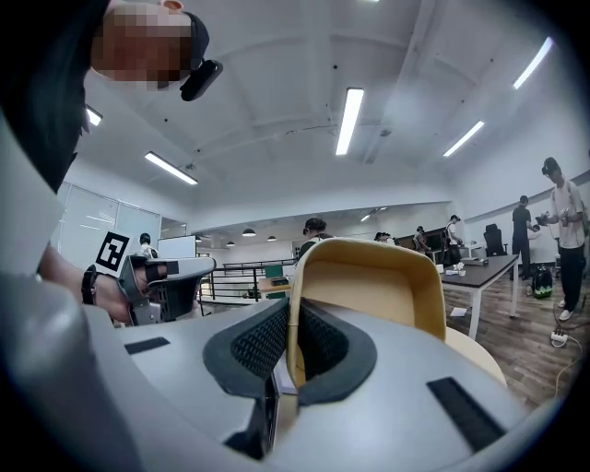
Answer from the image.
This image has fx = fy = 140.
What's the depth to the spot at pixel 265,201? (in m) Roughly 3.58 m
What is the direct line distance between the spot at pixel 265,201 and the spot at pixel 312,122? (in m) Roughly 2.18 m
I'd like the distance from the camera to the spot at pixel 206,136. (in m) Roughly 2.37 m
